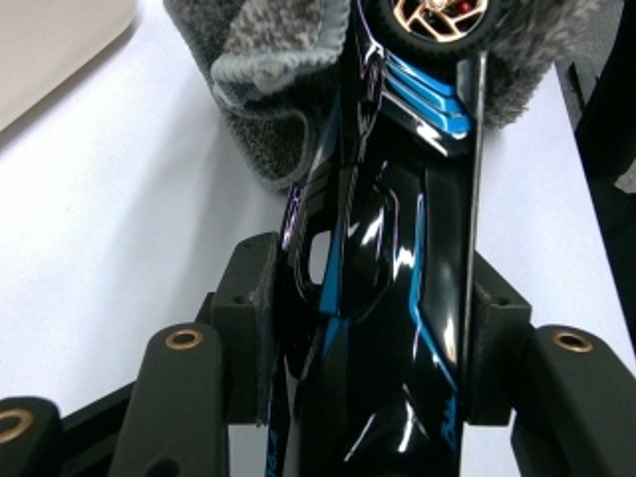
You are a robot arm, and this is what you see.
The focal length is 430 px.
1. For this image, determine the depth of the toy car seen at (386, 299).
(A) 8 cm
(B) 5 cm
A
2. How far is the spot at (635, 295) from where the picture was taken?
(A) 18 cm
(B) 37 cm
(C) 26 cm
C
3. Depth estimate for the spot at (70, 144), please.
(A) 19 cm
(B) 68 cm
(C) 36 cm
A
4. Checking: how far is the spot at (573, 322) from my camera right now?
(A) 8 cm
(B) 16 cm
B
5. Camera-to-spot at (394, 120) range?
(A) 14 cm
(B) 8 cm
B
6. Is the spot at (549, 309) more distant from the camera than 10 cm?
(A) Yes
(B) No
A
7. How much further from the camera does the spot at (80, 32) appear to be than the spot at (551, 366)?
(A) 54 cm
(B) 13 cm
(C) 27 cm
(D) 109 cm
B
